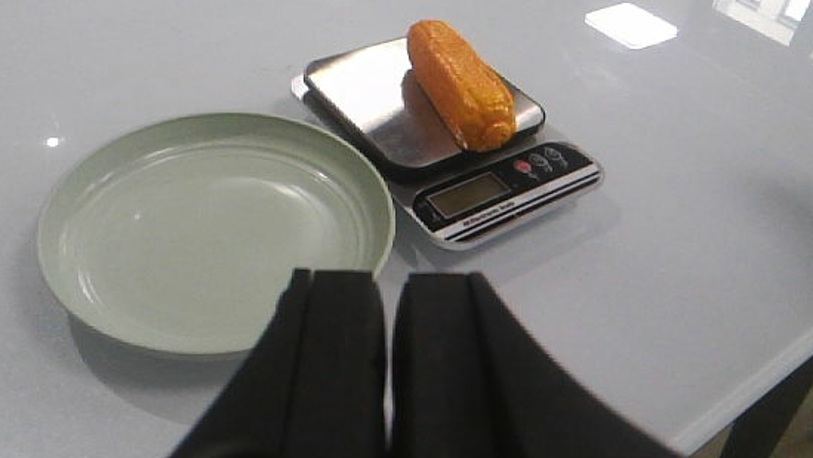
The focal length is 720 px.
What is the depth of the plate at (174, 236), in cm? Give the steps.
Actual span ≈ 19.3 cm
Opposite edges: (68, 310), (349, 145)
Span in the image = sqrt((349 - 68)^2 + (310 - 145)^2) = 326 px
Depth = focal length * actual span / span in the image = 720 * 19.3 / 326 = 42.6 cm
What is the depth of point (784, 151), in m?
0.578
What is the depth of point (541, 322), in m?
0.417
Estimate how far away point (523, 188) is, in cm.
47.2
